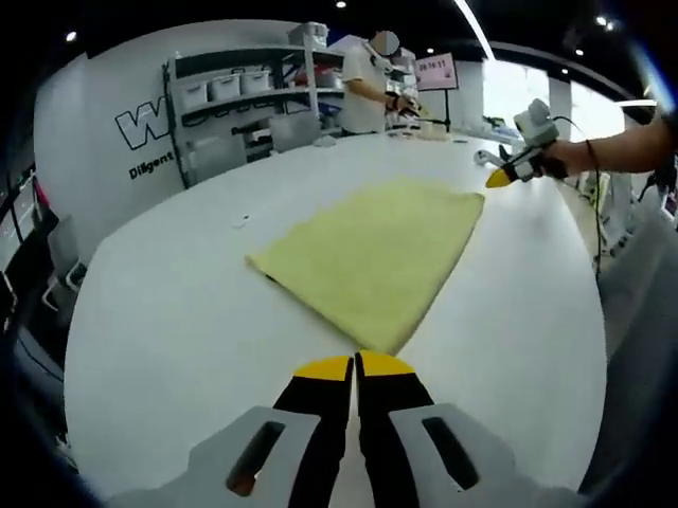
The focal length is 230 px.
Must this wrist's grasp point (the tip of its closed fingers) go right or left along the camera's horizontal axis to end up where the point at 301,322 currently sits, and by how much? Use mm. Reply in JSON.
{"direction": "left", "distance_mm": 37}

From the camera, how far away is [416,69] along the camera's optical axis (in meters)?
1.645

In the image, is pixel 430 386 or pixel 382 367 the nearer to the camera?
pixel 382 367

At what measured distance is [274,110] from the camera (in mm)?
2416

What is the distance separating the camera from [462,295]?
0.197 meters

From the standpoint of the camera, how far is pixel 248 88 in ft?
5.132

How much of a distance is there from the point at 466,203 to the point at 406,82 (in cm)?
488.0

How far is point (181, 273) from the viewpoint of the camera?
10.49 inches

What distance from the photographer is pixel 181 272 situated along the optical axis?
0.885ft

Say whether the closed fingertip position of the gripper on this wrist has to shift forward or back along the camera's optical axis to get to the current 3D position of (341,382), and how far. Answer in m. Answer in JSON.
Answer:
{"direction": "back", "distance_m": 0.043}

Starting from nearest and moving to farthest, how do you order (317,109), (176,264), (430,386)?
(430,386), (176,264), (317,109)

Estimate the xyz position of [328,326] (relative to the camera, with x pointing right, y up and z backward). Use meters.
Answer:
(-0.014, -0.064, -0.189)

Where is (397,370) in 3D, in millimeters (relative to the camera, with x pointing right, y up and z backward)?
(23, -52, -87)

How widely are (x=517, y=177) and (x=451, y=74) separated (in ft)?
5.895

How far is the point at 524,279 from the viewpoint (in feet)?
0.655

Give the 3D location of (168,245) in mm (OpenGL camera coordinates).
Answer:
(-348, 17, -346)

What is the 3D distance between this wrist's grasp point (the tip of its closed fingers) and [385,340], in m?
0.056

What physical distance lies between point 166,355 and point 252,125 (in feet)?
9.403

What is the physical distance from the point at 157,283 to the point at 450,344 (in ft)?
1.257

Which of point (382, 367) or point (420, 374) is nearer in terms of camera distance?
point (382, 367)

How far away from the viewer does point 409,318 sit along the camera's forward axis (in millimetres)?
183

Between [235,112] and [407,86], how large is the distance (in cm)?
334.9

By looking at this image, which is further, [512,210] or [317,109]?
[317,109]

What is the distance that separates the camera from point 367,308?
7.66 inches

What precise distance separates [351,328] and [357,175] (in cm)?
44.9

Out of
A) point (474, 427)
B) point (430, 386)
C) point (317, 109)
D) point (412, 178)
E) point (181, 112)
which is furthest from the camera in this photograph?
point (317, 109)

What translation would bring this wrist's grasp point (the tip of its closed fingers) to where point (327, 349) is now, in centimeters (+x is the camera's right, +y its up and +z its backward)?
(-1.1, -2.7, -4.6)
